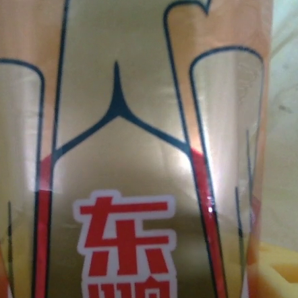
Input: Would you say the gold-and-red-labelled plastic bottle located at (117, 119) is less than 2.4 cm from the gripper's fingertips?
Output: Nope.
